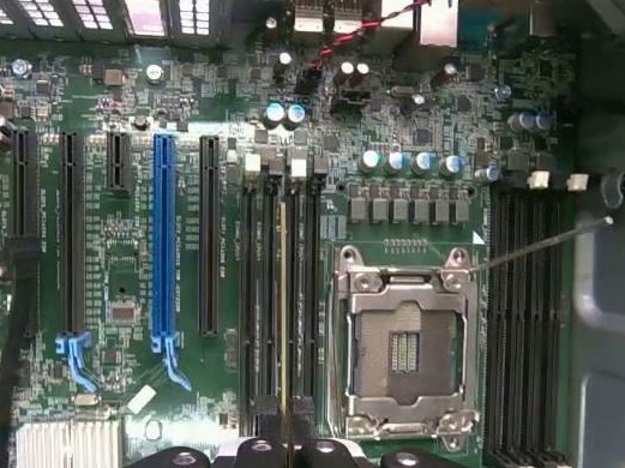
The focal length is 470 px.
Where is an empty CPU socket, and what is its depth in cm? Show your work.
Location: (404, 347)
Edge pixels: (406, 266), (408, 435)
Apparent span = √((408 − 406)² + (435 − 266)²) = 169 px
Physical span ≈ 8.3 cm
Depth = focal length × physical span / apparent span = 470 × 8.3 / 169 = 23.1 cm
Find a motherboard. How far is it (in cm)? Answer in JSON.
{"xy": [233, 214], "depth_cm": 22.3}
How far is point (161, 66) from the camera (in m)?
0.217
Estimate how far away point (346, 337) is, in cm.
22.9
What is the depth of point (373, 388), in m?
0.230
